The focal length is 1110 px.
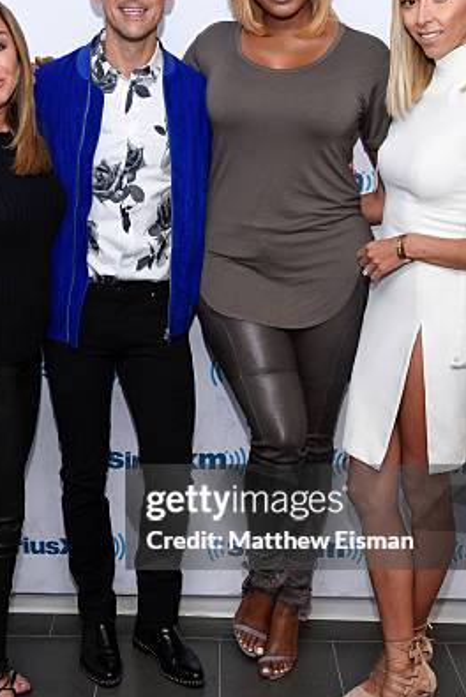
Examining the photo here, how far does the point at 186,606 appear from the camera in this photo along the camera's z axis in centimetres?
334

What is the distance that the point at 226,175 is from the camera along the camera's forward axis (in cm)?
268

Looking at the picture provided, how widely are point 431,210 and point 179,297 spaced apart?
25.3 inches

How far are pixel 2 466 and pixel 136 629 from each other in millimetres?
790

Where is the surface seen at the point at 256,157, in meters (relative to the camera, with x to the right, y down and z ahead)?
(0.06, -0.45, 2.63)

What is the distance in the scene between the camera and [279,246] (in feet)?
8.75

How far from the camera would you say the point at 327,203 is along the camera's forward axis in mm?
2670

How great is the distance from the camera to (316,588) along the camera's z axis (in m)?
3.32

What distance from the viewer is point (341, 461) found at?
3274mm

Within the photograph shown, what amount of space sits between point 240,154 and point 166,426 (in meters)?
0.70

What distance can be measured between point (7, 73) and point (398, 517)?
1354mm

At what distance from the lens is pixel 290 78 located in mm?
2579

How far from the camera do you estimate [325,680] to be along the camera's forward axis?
2.97 m

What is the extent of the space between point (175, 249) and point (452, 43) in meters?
0.78

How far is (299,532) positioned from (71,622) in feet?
2.60

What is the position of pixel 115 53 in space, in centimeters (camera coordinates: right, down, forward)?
(-27, -68, 255)

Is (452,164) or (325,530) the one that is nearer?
(452,164)

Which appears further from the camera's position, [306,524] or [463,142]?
[306,524]

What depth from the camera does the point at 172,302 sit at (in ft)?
8.74

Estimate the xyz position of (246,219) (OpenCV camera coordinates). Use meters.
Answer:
(0.03, -0.31, 2.68)

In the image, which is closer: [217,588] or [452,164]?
[452,164]
